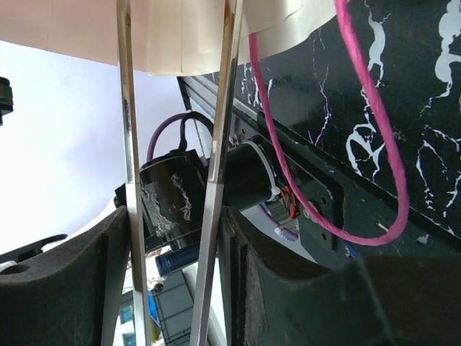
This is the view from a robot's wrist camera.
<question>Looking at the gripper, is the paper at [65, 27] off to its left or its right?</question>
<answer>left</answer>
<question>How much more forward travel do the fingers need to be level with the paper? I need it in centimetres. Digits only.</question>
<answer>9.2</answer>
